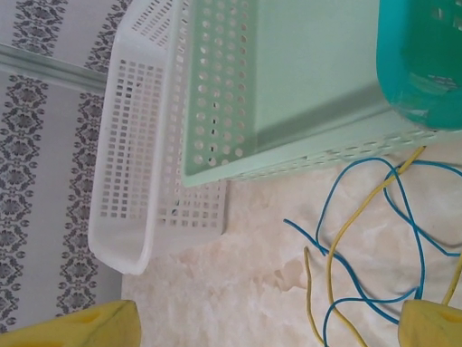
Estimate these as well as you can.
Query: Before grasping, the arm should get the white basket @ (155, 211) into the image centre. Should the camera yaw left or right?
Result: left
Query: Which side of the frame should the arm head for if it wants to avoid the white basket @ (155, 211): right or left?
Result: right
